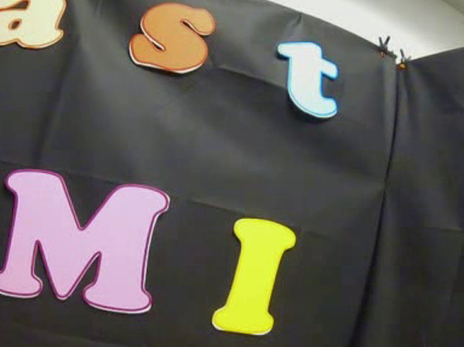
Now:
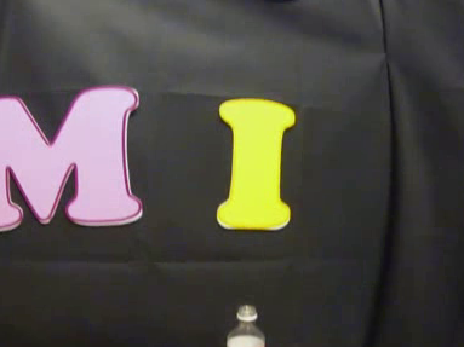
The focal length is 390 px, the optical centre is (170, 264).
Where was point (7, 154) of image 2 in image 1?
[40, 228]
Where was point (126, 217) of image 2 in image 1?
[136, 308]
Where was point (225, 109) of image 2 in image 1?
[239, 225]
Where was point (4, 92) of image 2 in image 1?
[47, 165]
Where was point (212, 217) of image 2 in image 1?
[208, 318]
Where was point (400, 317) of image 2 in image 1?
out of view
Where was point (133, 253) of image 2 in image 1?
[134, 338]
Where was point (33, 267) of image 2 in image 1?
[40, 334]
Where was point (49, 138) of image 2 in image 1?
[81, 223]
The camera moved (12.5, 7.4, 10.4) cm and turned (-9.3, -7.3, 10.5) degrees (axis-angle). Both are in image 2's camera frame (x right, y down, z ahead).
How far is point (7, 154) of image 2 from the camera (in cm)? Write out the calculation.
Match in image 1: (40, 228)
Lens distortion: too large to triangulate
Estimated depth: about 69.7 cm
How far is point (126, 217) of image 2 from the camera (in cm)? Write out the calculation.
Match in image 1: (136, 308)
Lens distortion: too large to triangulate
Estimated depth: about 75.4 cm
